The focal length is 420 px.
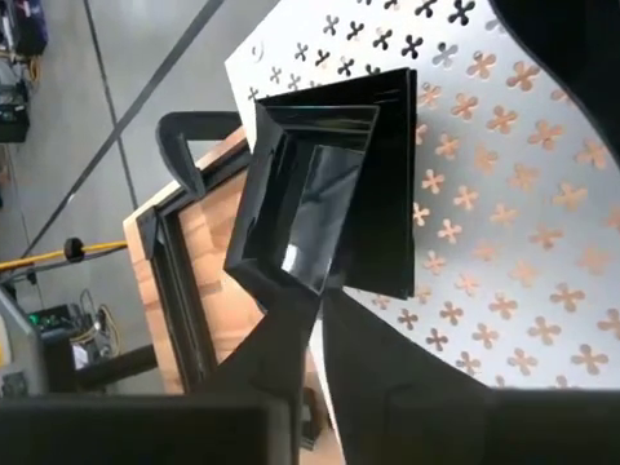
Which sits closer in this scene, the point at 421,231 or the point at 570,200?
the point at 570,200

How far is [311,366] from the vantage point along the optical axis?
1.254ft

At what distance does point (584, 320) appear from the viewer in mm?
109

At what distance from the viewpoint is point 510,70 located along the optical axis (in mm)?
111

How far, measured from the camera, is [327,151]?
0.129 meters

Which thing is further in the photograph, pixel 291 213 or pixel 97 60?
pixel 97 60

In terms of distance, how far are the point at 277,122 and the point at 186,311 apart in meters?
0.427

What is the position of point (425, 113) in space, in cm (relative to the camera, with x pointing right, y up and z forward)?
(3.4, 3.6, 12.8)

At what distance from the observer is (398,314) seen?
14.8 cm

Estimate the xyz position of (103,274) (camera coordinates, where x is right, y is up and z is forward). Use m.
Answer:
(-1.612, -0.329, 3.148)

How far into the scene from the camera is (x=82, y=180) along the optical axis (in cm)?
317.8

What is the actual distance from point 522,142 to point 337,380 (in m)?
0.076

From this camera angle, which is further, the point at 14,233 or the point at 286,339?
the point at 14,233

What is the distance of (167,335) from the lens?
58.6cm

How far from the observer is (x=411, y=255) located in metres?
0.126

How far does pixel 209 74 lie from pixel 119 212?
4.571 feet

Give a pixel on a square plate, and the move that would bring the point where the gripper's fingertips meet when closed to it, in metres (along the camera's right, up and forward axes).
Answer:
(336, 181), offset (0.007, 0.035, 0.018)

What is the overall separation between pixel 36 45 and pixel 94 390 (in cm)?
336.2
